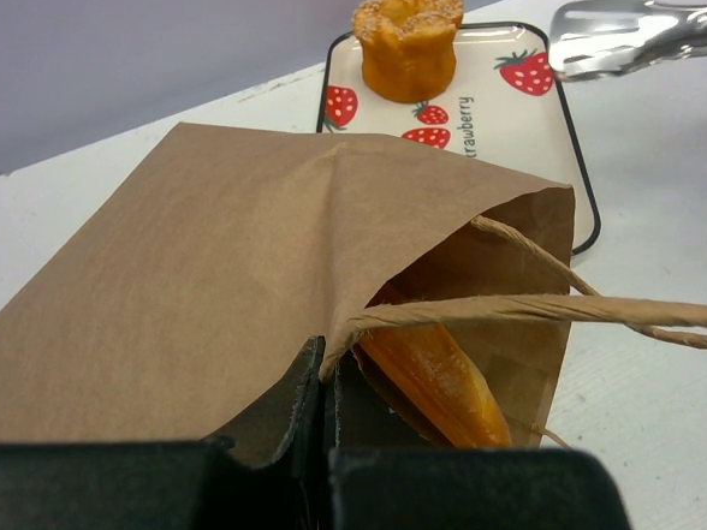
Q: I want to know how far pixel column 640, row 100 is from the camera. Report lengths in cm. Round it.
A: 50 centimeters
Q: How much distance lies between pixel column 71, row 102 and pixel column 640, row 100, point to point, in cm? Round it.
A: 64 centimeters
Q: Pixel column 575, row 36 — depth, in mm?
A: 298 millimeters
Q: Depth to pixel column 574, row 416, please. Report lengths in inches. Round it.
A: 13 inches
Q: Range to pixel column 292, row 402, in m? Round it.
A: 0.09 meters
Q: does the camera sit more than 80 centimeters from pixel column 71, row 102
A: no
